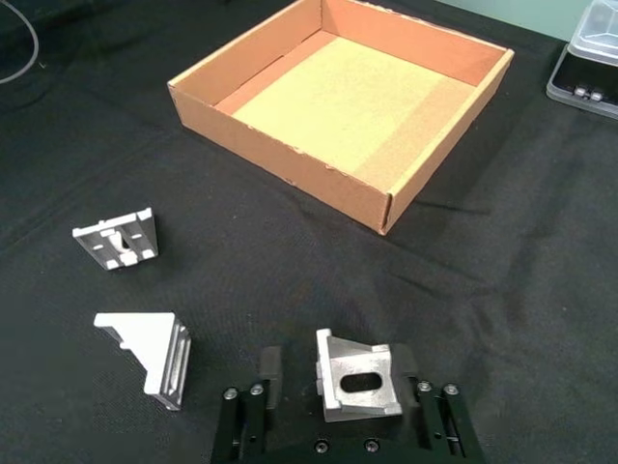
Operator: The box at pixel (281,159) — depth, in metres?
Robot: Approx. 0.268 m
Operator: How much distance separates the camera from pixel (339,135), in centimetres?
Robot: Approx. 31.2 cm
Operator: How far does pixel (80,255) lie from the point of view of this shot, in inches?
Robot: Approx. 9.9 in
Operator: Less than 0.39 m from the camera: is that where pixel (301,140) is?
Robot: Yep
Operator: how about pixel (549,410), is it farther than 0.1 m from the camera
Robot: Yep
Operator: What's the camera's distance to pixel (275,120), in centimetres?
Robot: Approx. 32.4 cm
